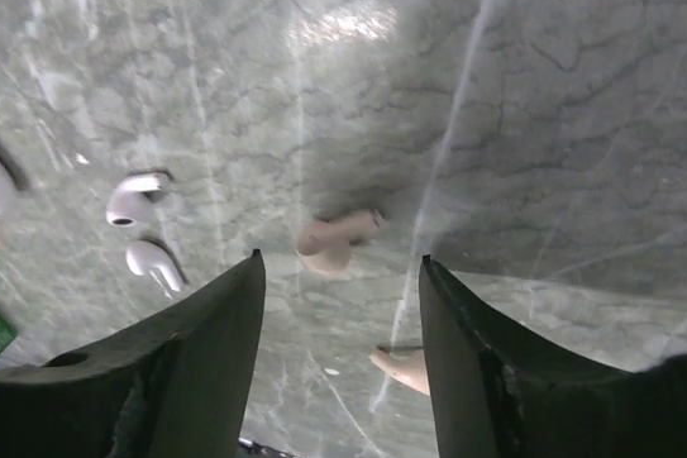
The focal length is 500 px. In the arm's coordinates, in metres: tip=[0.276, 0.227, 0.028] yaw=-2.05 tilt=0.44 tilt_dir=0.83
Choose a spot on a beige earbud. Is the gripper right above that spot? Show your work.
Beige earbud: at (325, 241)
Spot straight below the gripper: (350, 252)
Error right in the image: about -0.007 m
Error up in the image: about 0.004 m
Image right, in the arm's axes = (cos(yaw), sin(yaw)) = (cos(-2.05), sin(-2.05)) = (-0.461, -0.887)
Image up, in the arm's axes = (-sin(yaw), cos(yaw)) = (0.887, -0.461)
Move = error right * image right + error up * image up = -0.007 * (-0.461, -0.887) + 0.004 * (0.887, -0.461) = (0.007, 0.004) m
New position = tip + move = (0.276, 0.227) + (0.007, 0.004) = (0.283, 0.231) m
Length of the move = sqrt(0.007^2 + 0.004^2) = 0.008 m
Lined up (within 0.02 m)? 0.008 < 0.02, so yes
